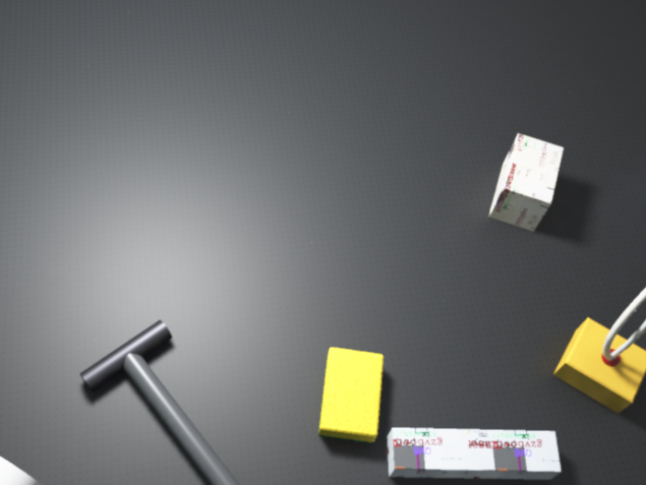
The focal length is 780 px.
<question>What distance is the sponge at <351, 396> from the camera at in centimetres? Just the number.</question>
<answer>90.4</answer>
<question>What distance is the box at <472, 453> from the camera at in centimetres? Just the number.</question>
<answer>87.7</answer>
<question>What distance is the hammer at <159, 398> from the camera at in centimetres? Just the number.</question>
<answer>89.0</answer>
<question>What distance is the point at <541, 77> from the camera at in centimetres? Just the number.</question>
<answer>122.0</answer>
<question>What distance is the point at <354, 27> from the camera at in centimetres? Just the number.</question>
<answer>123.8</answer>
<question>What distance is the point at <550, 179> from the camera at in centimetres? Just the number.</question>
<answer>103.3</answer>
<question>Can you tell how far the point at <401, 214> is from the camera in centimetres? Just the number.</question>
<answer>107.2</answer>
<question>hey which is further back, the point at <611, 217> or the point at <411, 439></question>
<answer>point at <611, 217></answer>
